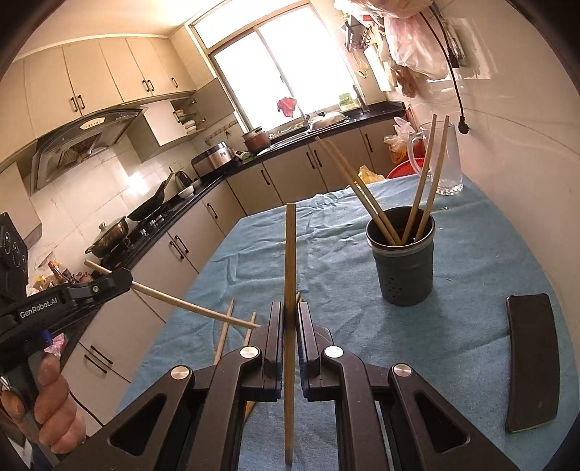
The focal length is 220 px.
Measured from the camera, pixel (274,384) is 2.5 inches away.
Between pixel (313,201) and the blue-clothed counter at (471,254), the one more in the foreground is the blue-clothed counter at (471,254).
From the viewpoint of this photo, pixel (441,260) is 10.6 inches away.
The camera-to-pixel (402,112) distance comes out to 41.0 inches.
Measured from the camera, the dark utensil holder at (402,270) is 8.4 inches away.
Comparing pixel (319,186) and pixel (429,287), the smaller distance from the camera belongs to pixel (429,287).
